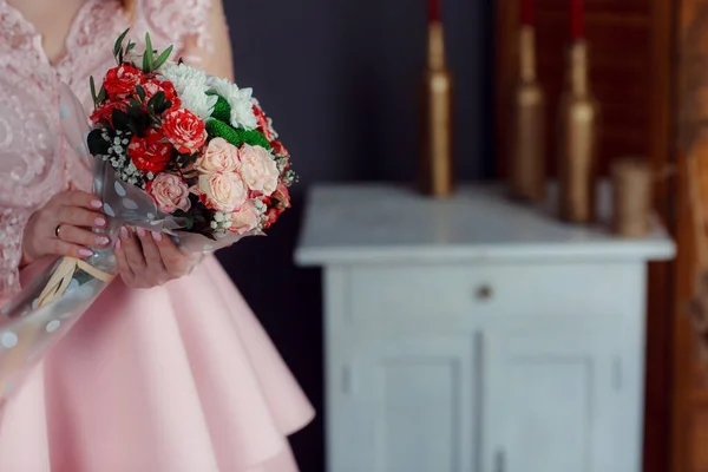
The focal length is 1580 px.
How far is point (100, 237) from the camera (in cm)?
193.4
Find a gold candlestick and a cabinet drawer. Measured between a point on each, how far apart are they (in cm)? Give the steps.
Gold candlestick: pixel (577, 139), depth ≈ 262.3 cm
Cabinet drawer: pixel (493, 289), depth ≈ 254.1 cm
Gap across the image ≈ 28.6 cm
Depth gap = 262.3 - 254.1 = 8.2 cm
Total distance = √(gap across the image² + depth gap²) = √(28.6² + 8.2²) = 29.8 cm
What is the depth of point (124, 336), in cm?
202.1
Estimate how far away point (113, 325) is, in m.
2.032
